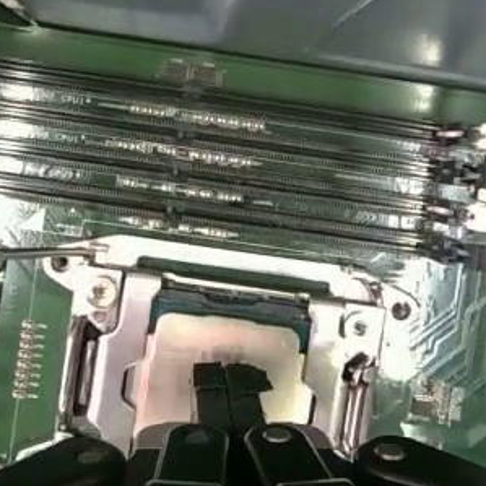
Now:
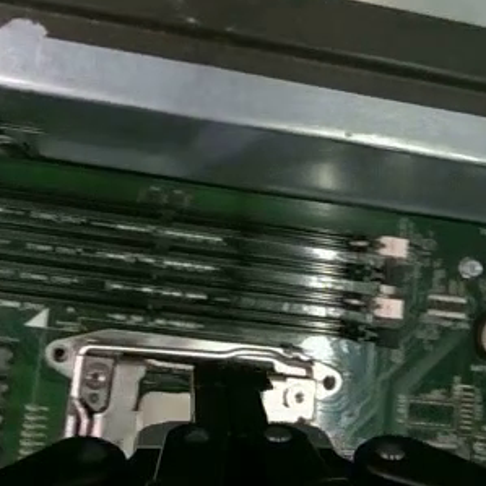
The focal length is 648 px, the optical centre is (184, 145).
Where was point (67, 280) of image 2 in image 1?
[68, 174]
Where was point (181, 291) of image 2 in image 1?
[210, 191]
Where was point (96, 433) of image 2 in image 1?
[102, 358]
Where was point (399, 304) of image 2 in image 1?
out of view
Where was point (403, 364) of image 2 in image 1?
out of view
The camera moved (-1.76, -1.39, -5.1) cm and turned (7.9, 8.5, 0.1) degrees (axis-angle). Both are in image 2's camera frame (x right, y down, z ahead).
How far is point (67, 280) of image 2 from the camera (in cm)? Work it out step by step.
Same point in image 1: (68, 174)
Lens distortion: small
With the camera's turn undone = (68, 174) rotated by (-7.9, -8.5, -0.1) degrees = (-38, 268)
Disparity in x = -38 − 67 = -105 px
Pixels from centre = -38 − 184 = -222 px
Depth = (focal length × move right − pixels from centre × move ahead) ÷ disparity = (648 × (-1.76) − (-222) × (-5.1)) ÷ (-105) = (-1140.48 − 1132.2) ÷ (-105) = -2272.68 ÷ (-105) = 21.6 cm
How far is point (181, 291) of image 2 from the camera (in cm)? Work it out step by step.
Same point in image 1: (210, 191)
Lens distortion: small
With the camera's turn undone = (210, 191) rotated by (-7.9, -8.5, -0.1) degrees = (113, 283)
Disparity in x = 113 − 181 = -68 px
Pixels from centre = 113 − 184 = -71 px
Depth = (focal length × move right − pixels from centre × move ahead) ÷ disparity = (648 × (-1.76) − (-71) × (-5.1)) ÷ (-68) = (-1140.48 − 362.1) ÷ (-68) = -1502.58 ÷ (-68) = 22.1 cm
